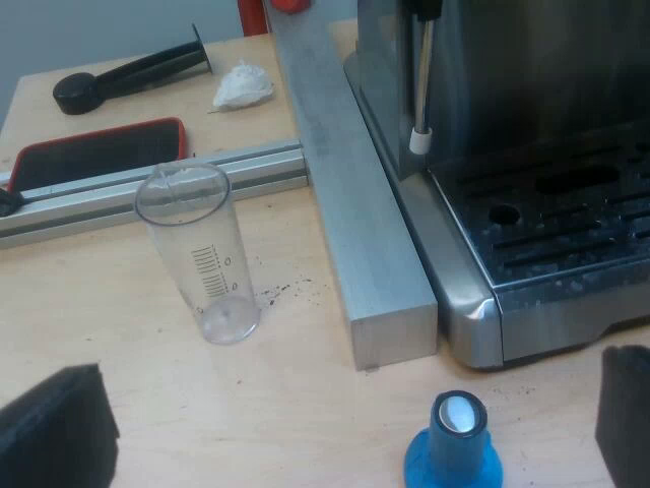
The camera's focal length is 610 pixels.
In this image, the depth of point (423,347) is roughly 372mm.
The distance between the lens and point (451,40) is 351mm.
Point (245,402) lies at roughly 372mm from the camera.
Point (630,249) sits 352mm from the camera.
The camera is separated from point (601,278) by 343mm.
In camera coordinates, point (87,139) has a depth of 559mm.
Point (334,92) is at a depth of 502mm.
